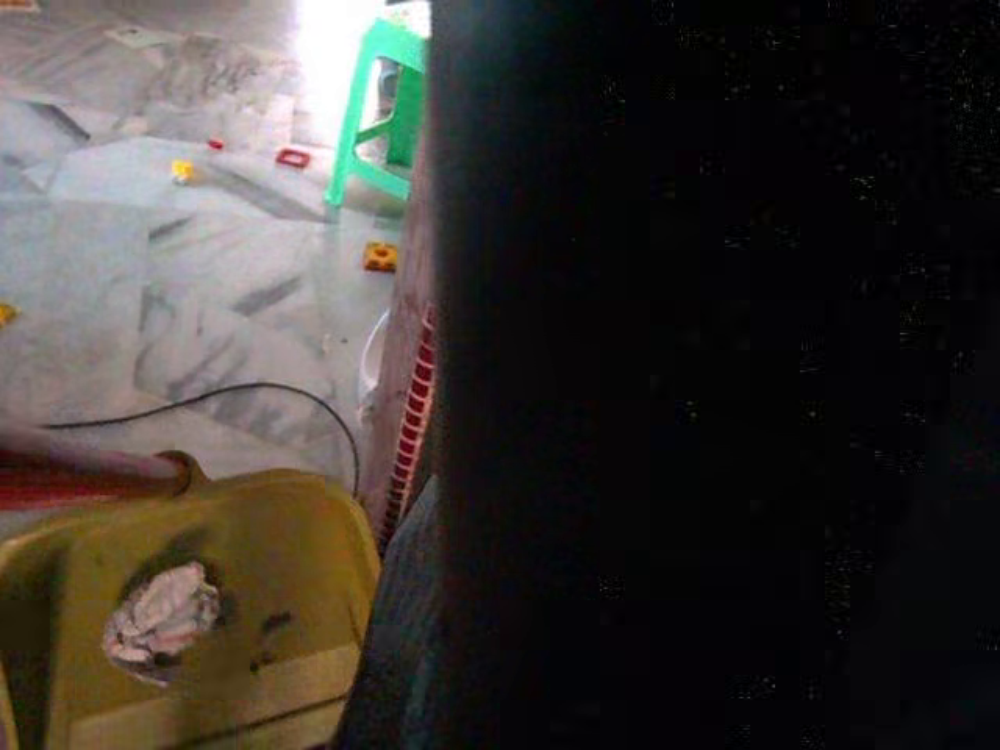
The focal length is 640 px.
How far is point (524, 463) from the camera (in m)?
0.062
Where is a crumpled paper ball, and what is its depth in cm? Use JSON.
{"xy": [161, 614], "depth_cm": 58.0}
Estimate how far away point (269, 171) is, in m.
1.435
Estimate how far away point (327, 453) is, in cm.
95.1
